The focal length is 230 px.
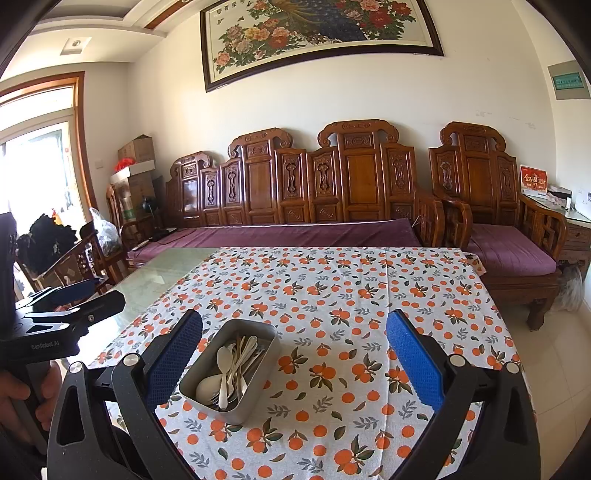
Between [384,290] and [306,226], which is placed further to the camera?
[306,226]

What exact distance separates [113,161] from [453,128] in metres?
2.992

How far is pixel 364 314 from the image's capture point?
485 millimetres

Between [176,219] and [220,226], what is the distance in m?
0.583

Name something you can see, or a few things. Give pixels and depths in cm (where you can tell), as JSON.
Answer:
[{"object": "armchair", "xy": [491, 222]}, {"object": "rectangular metal tin", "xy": [259, 369], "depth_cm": 33.3}, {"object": "orange-print tablecloth", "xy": [332, 295], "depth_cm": 57.1}]

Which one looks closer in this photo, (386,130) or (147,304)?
(147,304)

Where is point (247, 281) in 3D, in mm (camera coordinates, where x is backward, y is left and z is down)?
(-699, 147, 100)

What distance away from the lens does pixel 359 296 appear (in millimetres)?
548

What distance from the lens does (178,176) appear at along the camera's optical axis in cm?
182.6

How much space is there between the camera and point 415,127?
113.9 centimetres

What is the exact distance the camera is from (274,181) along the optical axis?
4.989ft

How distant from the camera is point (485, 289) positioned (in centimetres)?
44.9

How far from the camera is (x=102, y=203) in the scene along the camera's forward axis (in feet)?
5.418

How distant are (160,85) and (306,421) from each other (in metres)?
2.623

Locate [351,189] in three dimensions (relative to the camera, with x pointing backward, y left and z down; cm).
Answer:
(-135.5, -35.7, -37.4)

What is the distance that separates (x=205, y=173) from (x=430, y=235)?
5.489 feet

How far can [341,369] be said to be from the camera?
0.364 meters
